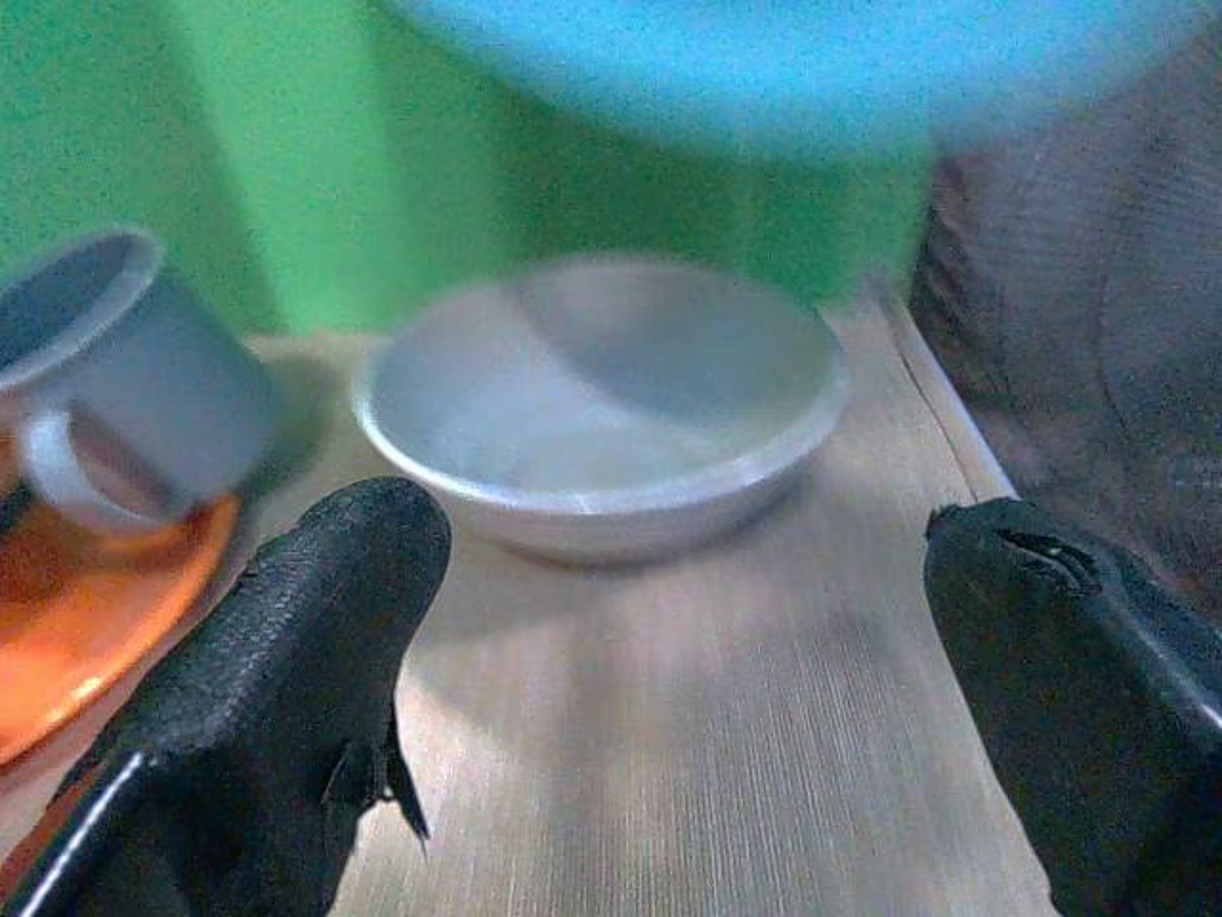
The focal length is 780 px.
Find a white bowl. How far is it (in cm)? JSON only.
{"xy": [602, 413], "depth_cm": 31.6}
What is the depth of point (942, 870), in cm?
17.9
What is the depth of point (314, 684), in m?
0.066
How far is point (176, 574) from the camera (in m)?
0.256
